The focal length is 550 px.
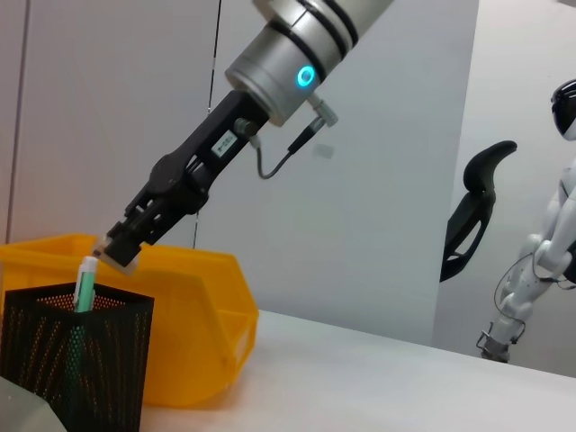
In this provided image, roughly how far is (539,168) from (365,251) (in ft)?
6.085

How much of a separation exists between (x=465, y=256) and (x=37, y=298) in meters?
2.003

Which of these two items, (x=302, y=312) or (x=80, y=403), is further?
(x=302, y=312)

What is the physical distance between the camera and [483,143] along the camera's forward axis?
246.9cm

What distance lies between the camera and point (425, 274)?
871 mm

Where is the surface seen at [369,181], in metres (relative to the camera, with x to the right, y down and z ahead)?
(0.140, -0.060, 0.878)

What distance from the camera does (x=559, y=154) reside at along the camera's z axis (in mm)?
2404

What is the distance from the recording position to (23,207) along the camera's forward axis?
549 millimetres

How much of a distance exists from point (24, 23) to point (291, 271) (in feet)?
1.756

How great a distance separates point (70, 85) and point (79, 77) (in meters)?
0.017

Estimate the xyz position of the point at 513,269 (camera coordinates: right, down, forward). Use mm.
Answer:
(816, 180, 1951)

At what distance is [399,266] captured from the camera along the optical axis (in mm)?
877

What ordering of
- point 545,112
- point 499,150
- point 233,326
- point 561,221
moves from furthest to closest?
point 545,112 → point 499,150 → point 561,221 → point 233,326

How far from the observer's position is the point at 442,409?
0.549 meters

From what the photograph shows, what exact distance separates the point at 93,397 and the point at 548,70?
2510 mm

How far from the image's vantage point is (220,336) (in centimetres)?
46.2

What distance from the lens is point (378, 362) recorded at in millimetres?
672

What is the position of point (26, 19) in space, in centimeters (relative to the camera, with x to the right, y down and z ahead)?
(-24.0, -18.8, 52.0)

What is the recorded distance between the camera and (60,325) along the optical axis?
0.353 meters

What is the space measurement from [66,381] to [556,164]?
2.475 metres

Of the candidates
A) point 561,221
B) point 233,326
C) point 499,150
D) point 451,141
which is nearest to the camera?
point 233,326

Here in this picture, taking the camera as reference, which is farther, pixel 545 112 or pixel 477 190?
pixel 545 112

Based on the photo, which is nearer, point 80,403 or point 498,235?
point 80,403
